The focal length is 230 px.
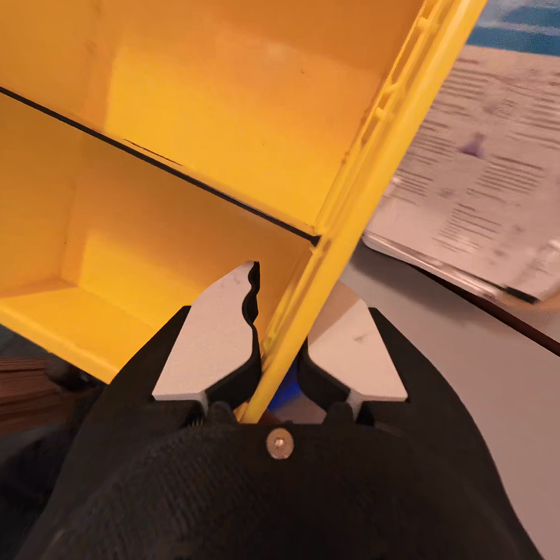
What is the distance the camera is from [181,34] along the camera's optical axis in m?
0.15

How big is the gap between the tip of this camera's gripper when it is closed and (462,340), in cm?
42.8

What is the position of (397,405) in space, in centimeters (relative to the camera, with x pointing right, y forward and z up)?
(3.1, 6.1, -3.3)

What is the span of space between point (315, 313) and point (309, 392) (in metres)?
0.03

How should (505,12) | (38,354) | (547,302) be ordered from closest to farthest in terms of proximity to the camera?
(505,12), (547,302), (38,354)

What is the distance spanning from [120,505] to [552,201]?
0.40 m

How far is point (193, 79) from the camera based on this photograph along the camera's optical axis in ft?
0.49

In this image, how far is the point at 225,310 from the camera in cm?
9.1

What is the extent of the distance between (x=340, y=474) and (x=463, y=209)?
1.182 ft

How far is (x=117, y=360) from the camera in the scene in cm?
16.1

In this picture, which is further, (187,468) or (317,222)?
(317,222)

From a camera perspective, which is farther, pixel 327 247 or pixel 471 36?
pixel 471 36

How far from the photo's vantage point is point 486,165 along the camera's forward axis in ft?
0.86

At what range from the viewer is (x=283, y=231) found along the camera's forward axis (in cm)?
15.9

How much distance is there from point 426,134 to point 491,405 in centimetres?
41.9

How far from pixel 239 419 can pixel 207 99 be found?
0.18 meters

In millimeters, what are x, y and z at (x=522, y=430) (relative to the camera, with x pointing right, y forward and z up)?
(371, 359, -231)

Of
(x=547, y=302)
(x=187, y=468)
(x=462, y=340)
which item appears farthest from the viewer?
(x=462, y=340)

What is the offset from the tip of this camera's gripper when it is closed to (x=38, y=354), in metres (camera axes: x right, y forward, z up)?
(-1.235, 1.058, -0.389)

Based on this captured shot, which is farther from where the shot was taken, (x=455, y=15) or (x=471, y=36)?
(x=471, y=36)

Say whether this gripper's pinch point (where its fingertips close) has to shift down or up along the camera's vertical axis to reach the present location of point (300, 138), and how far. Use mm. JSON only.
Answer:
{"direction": "up", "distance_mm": 78}

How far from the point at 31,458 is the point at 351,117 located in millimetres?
696

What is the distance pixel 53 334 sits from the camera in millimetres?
161

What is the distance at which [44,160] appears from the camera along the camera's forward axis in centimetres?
16.1

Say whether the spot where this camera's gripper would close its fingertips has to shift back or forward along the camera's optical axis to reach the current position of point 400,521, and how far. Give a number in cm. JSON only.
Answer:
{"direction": "back", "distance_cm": 10.4}

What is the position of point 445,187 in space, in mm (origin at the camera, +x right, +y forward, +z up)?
(209, 297, 116)

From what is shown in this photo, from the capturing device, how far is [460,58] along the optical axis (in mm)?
230
